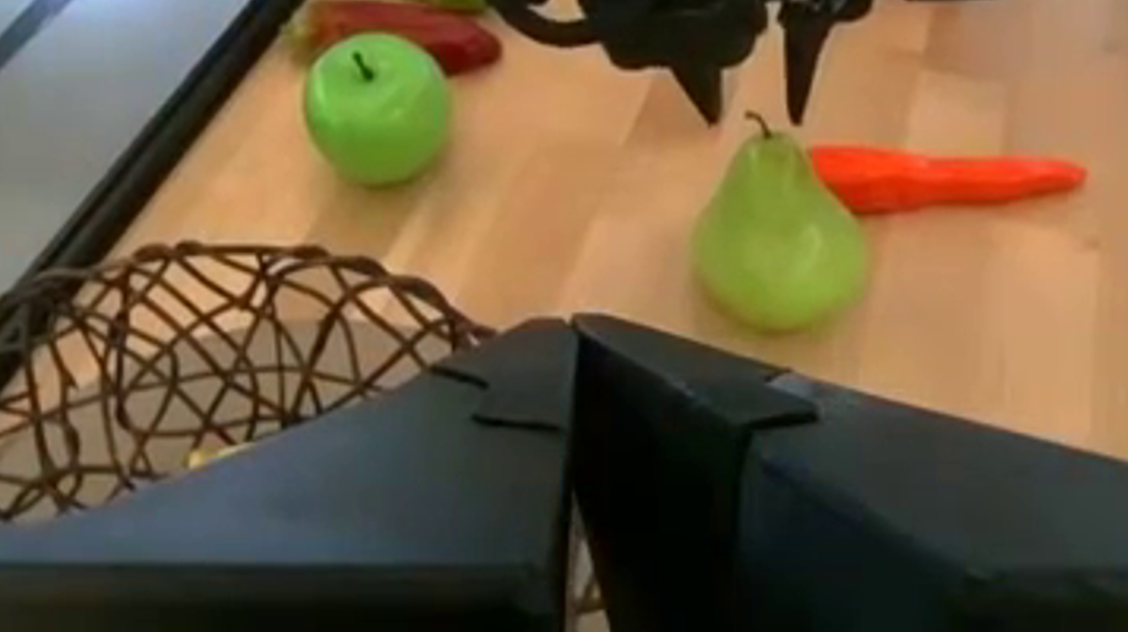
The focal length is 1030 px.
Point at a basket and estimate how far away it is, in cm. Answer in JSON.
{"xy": [146, 361], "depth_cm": 46.9}
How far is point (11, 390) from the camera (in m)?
0.485
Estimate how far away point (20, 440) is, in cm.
46.8
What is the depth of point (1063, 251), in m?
0.516
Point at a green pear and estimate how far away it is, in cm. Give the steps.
Position in the image: (778, 241)
Edge pixels: (713, 198), (863, 286)
Size in pixels = sqrt((863 - 713)**2 + (286 - 198)**2) = 174 px
Actual size ~ 8.1 cm
Depth = focal length * actual size / size in pixels = 1030 * 8.1 / 174 = 47.9 cm
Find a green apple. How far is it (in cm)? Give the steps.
Position in the image: (377, 93)
Edge pixels: (377, 33), (377, 184)
Size in pixels = 184 - 33 = 151 px
Actual size ~ 8.7 cm
Depth = focal length * actual size / size in pixels = 1030 * 8.7 / 151 = 59.3 cm
